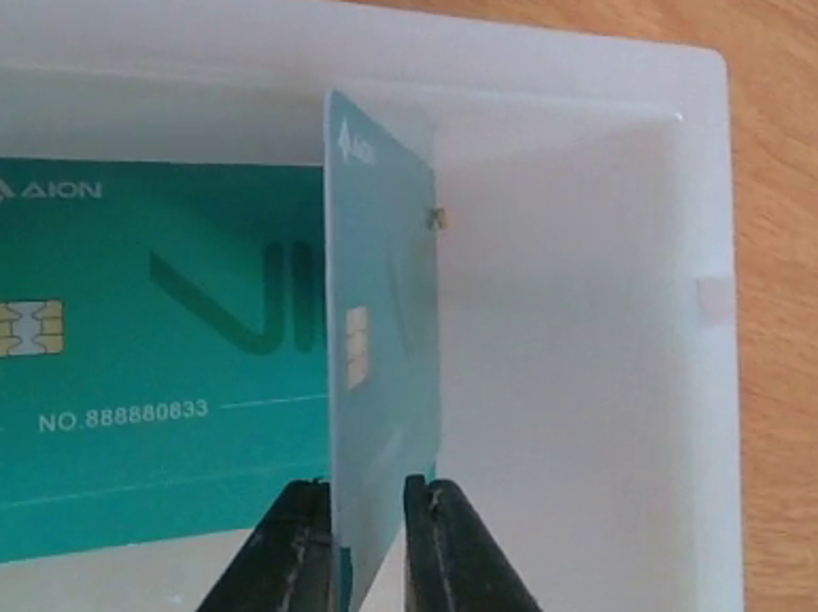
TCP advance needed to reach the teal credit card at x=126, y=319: 4.5 centimeters.
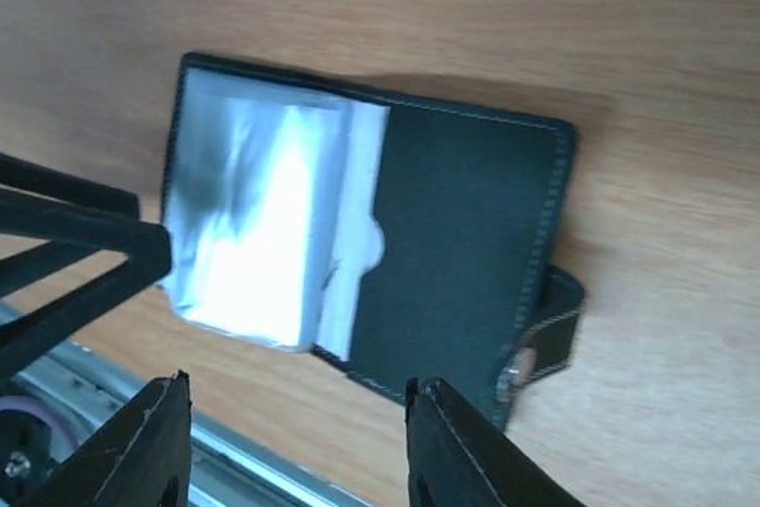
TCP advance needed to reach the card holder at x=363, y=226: 10.8 centimeters.
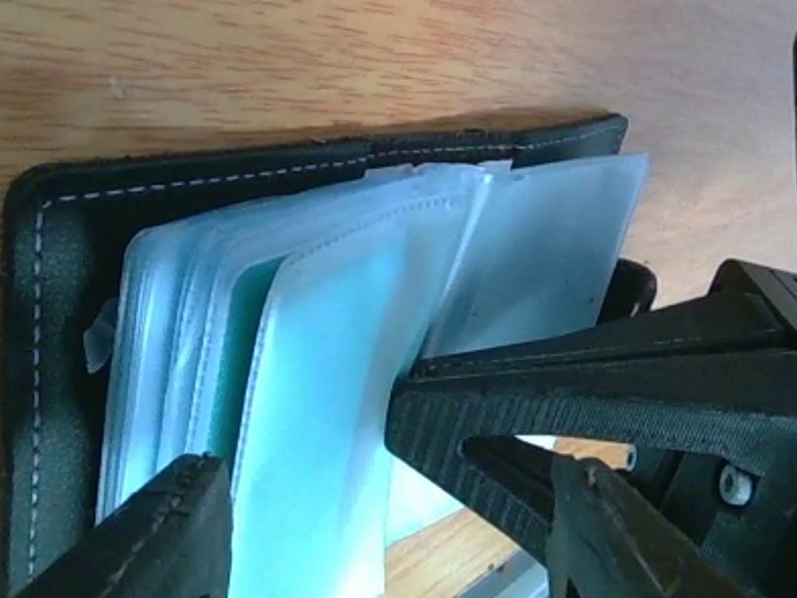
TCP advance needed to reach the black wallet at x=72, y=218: 1.1 centimeters.
